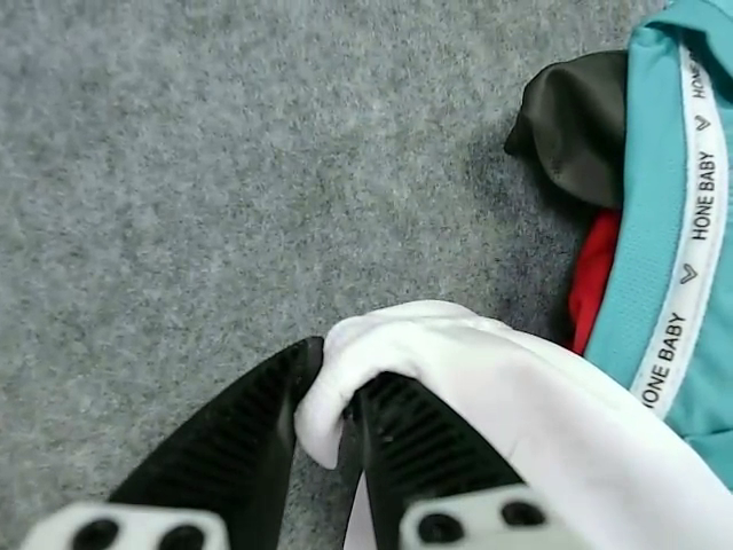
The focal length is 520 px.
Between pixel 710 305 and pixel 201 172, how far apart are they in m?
0.154

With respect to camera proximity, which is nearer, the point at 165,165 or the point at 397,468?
the point at 397,468

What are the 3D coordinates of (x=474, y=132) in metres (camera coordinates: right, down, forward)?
(0.044, -0.049, 0.189)

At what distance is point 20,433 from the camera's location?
0.511 ft

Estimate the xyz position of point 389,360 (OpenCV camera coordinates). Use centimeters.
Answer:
(0.9, 2.1, 12.0)

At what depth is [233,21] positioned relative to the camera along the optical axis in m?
0.172

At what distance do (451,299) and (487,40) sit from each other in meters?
0.095

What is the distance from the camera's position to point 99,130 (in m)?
0.163

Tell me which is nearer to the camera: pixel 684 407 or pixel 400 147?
pixel 684 407

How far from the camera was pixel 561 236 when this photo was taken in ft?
0.641

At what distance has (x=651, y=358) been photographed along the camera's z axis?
14.5 cm

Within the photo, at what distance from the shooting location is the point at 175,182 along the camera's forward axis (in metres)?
0.167

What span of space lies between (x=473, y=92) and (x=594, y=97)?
4.3 centimetres

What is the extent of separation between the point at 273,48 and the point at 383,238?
73 mm

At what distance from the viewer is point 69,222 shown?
160 millimetres

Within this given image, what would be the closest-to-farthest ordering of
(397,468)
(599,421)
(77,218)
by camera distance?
(397,468) → (599,421) → (77,218)

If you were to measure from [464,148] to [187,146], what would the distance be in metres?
0.095

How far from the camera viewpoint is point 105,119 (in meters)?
0.163

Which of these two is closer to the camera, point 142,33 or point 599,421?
point 599,421

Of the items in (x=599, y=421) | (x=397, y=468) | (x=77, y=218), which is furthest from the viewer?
(x=77, y=218)

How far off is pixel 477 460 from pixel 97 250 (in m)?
0.129

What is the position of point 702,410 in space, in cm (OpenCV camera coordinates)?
(9.3, 3.8, 13.9)

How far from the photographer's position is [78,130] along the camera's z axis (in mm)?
162
